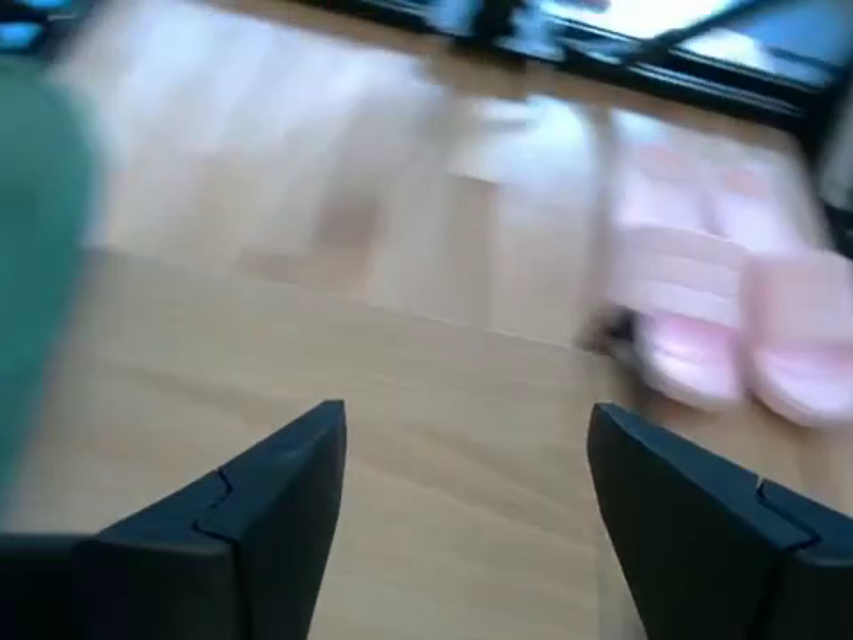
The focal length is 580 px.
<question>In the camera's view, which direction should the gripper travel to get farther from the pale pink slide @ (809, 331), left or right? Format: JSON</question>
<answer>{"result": "left"}</answer>
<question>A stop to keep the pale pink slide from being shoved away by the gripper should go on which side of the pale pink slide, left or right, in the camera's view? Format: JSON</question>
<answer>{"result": "right"}</answer>
